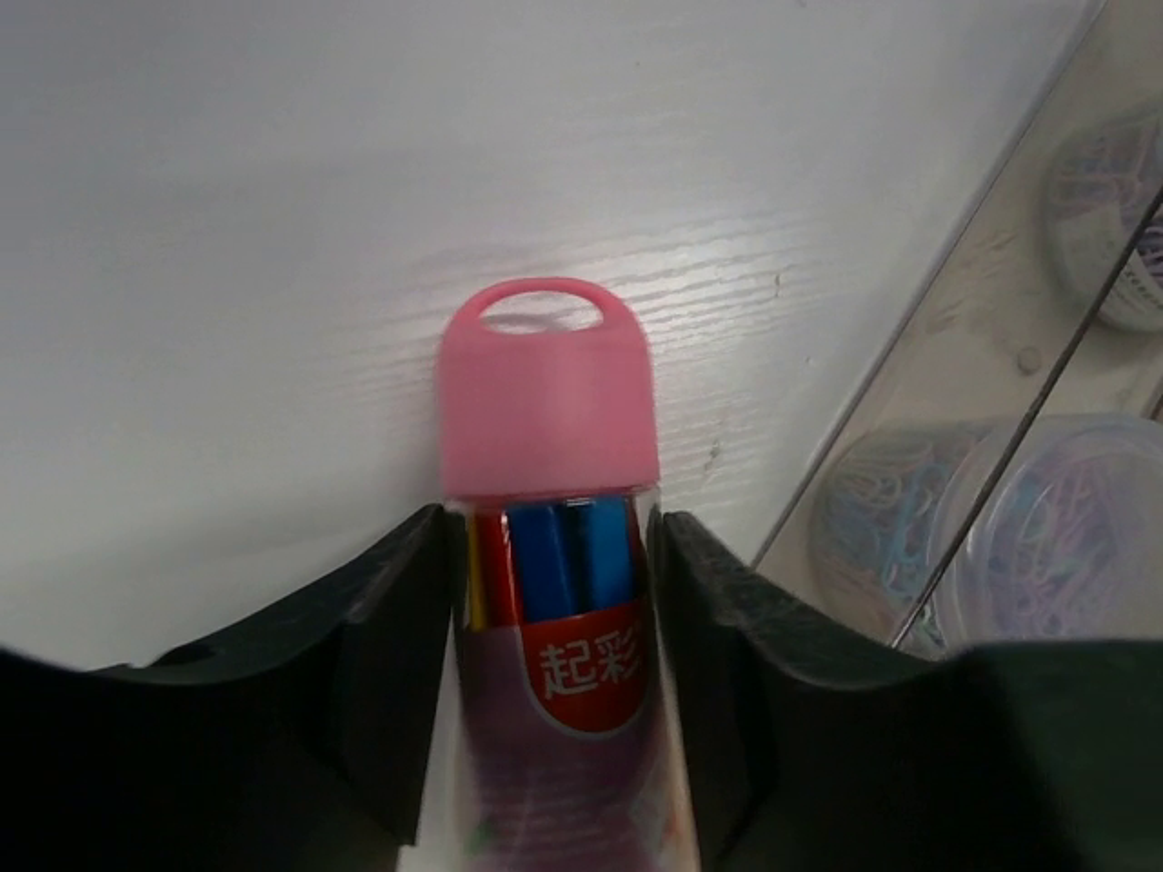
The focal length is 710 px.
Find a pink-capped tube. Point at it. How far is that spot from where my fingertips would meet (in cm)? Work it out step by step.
Where the fingertips would meet: at (558, 523), depth ≈ 14.9 cm
Pink-capped tube: at (571, 785), depth ≈ 11.7 cm
Forward = object depth − fingertip depth = 11.7 − 14.9 = -3.2 cm
Right of the fingertips ≈ 0.3 cm
Down from the fingertips ≈ 4.0 cm
Total distance = √(forward² + right² + down²) = √((-3.2)² + 0.3² + 4.0²) = 5.1 cm
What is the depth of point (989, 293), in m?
0.185
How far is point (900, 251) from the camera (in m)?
0.180
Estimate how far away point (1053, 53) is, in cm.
19.0
